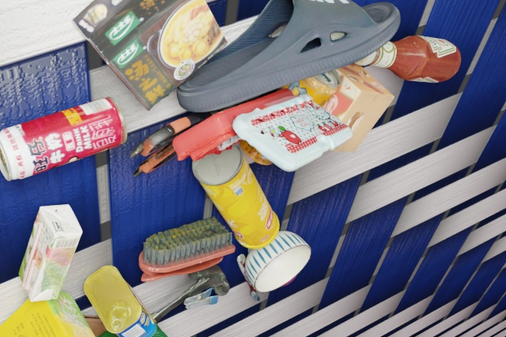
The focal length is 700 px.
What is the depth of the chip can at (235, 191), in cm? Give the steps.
Edges: (210, 154), (265, 246)
Actual size across the line of sight ≈ 15.1 cm
Size in the image = √((265 - 210)² + (246 - 154)²) = 107 px
Depth = focal length × actual size / size in the image = 700 × 15.1 / 107 = 98.8 cm
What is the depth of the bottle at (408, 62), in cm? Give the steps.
Edges: (356, 61), (457, 71)
Actual size across the line of sight ≈ 13.9 cm
Size in the image = √((457 - 356)² + (71 - 61)²) = 101 px
Depth = focal length × actual size / size in the image = 700 × 13.9 / 101 = 96.3 cm
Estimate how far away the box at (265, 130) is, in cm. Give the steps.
Edges: (178, 159), (323, 108)
Actual size across the line of sight ≈ 16.9 cm
Size in the image = √((323 - 178)² + (159 - 108)²) = 154 px
Depth = focal length × actual size / size in the image = 700 × 16.9 / 154 = 76.8 cm
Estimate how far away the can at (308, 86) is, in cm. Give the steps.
Edges: (334, 70), (251, 160)
Actual size across the line of sight ≈ 15.6 cm
Size in the image = √((334 - 251)² + (160 - 70)²) = 122 px
Depth = focal length × actual size / size in the image = 700 × 15.6 / 122 = 89.5 cm
